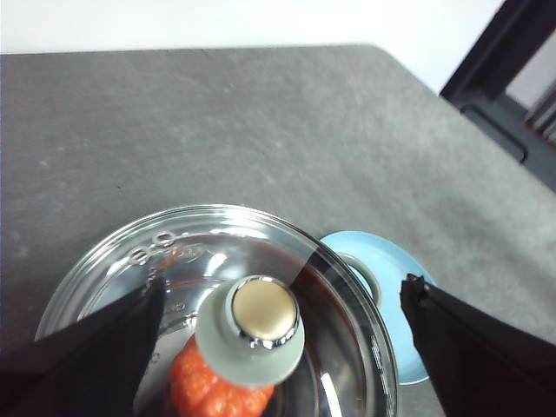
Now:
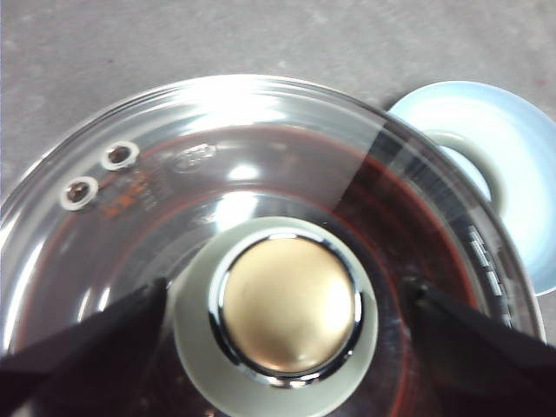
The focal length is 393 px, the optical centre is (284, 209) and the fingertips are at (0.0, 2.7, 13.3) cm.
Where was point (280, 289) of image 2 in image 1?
[262, 301]
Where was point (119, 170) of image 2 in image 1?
[164, 246]
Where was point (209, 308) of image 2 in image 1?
[225, 306]
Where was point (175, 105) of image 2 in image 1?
[196, 217]
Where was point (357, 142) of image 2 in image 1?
[300, 256]
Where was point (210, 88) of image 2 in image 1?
[216, 211]
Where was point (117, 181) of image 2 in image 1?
[162, 251]
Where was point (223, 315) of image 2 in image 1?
[233, 309]
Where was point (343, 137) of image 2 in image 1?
[292, 252]
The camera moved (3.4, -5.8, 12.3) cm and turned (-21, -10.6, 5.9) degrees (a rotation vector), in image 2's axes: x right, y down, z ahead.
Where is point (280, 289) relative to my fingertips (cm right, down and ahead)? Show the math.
In image 1: (262, 301)
Lens distortion: small
Corrected for the turn = (262, 301) rotated by (21, 10.6, -5.9) degrees = (338, 153)
Shift in y = 153 - 289 = -136 px
Pixels from centre = 153 - 209 = -56 px
Depth = (focal length * move down - pixels from centre * move ahead) / shift = (393 * (-5.8) - (-56) * 12.3) / (-136) = (-2279.4 - (-688.8)) / (-136) = -1590.6 / (-136) = 11.7 cm
Right of the camera = (x - centre x) * depth / focal length = (280 - 284) * 11.7 / 393 = -0.1 cm
Down from the camera = (y - centre y) * depth / focal length = (289 - 209) * 11.7 / 393 = 2.4 cm
From the fingertips = (right, down, depth) - fingertips = (-0.1, 2.4, 11.7) - (0.0, 2.7, 13.3) = (-0.1, -0.3, -1.6) cm
Between the fingers? yes
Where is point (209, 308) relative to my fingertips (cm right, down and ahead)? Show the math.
In image 1: (225, 306)
Lens distortion: small
Corrected for the turn = (225, 306) rotated by (21, 10.6, -5.9) degrees = (302, 161)
Shift in y = 161 - 308 = -147 px
Pixels from centre = 161 - 209 = -48 px
Depth = (focal length * move down - pixels from centre * move ahead) / shift = (393 * (-5.8) - (-48) * 12.3) / (-147) = (-2279.4 - (-590.4)) / (-147) = -1689 / (-147) = 11.5 cm
Right of the camera = (x - centre x) * depth / focal length = (209 - 284) * 11.5 / 393 = -2.2 cm
Down from the camera = (y - centre y) * depth / focal length = (308 - 209) * 11.5 / 393 = 2.9 cm
From the fingertips = (right, down, depth) - fingertips = (-2.2, 2.9, 11.5) - (0.0, 2.7, 13.3) = (-2.2, 0.2, -1.8) cm
Between the fingers? maybe
